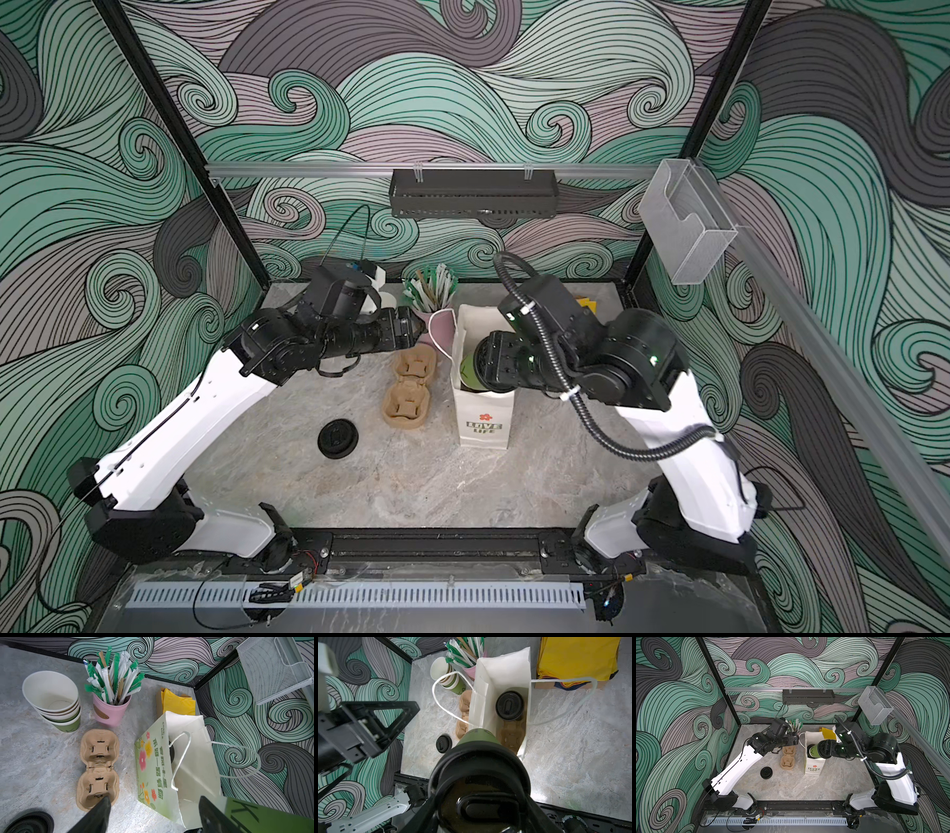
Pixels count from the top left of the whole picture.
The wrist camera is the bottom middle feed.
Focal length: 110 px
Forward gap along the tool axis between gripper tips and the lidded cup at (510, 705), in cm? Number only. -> 27.6
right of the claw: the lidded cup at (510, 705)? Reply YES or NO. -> YES.
